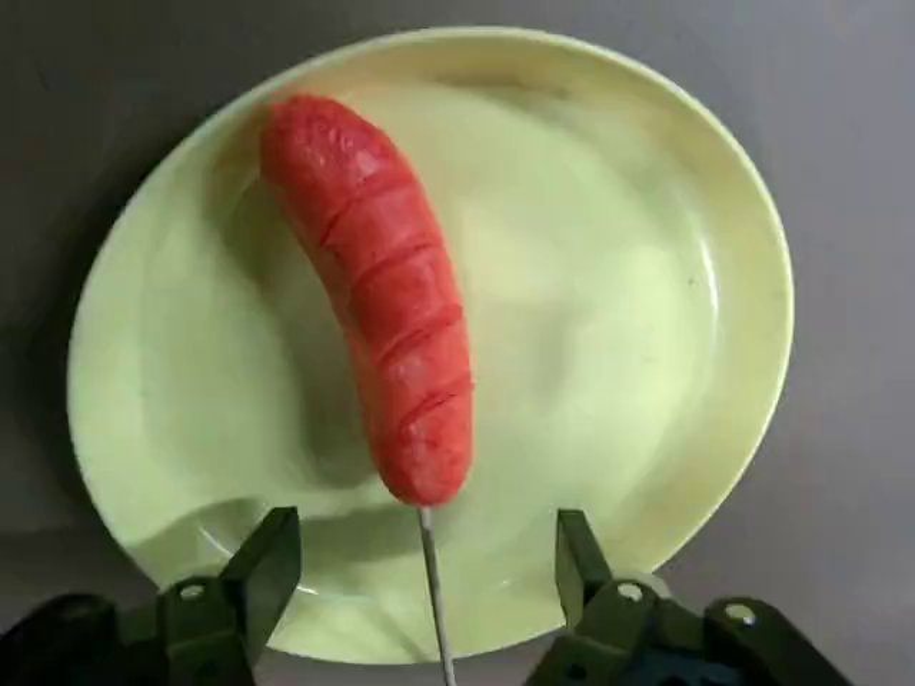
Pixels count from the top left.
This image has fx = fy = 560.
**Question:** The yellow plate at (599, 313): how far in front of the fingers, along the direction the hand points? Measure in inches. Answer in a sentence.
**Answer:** Along the tool axis, the yellow plate at (599, 313) sits beyond the tool tip by 0.5 inches.

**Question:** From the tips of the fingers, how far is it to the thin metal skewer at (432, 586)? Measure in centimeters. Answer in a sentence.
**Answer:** Measured at the fingertips, my distance to the thin metal skewer at (432, 586) is 1.9 centimeters.

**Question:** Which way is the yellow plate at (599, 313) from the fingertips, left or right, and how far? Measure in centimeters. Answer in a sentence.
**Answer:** The lateral shift required before the jaws line up with the yellow plate at (599, 313) is 4.8 centimeters to the right.

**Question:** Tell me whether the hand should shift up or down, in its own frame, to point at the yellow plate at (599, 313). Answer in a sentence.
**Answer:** To aim directly at the yellow plate at (599, 313), the end effector must shift, in its own frame, up.

